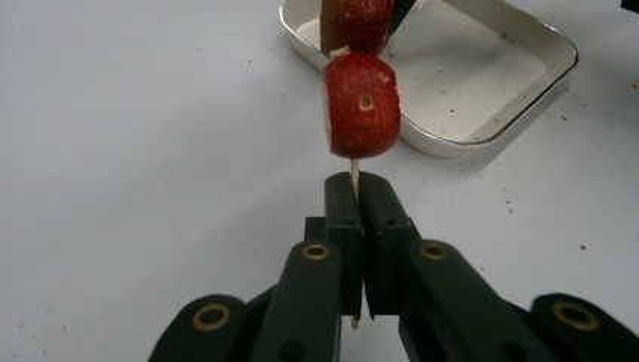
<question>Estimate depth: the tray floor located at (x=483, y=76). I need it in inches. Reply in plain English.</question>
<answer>From the lens, the tray floor located at (x=483, y=76) is about 8.2 in away.</answer>
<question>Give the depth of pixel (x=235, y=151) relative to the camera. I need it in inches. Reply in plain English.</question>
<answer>Judging by eye, pixel (x=235, y=151) is 6.3 in from the camera.</answer>
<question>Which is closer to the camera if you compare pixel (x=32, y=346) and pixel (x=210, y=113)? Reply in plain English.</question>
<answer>Between pixel (x=210, y=113) and pixel (x=32, y=346), the nearer to the camera turns out to be pixel (x=32, y=346).</answer>
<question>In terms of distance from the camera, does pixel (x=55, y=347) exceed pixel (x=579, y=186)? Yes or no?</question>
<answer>No.</answer>
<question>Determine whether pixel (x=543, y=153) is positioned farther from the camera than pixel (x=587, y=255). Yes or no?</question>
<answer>Yes.</answer>
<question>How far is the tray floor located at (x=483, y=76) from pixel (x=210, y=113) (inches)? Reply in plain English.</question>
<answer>Pixel (x=210, y=113) lies at a distance from the tray floor located at (x=483, y=76) of about 6.6 in.</answer>
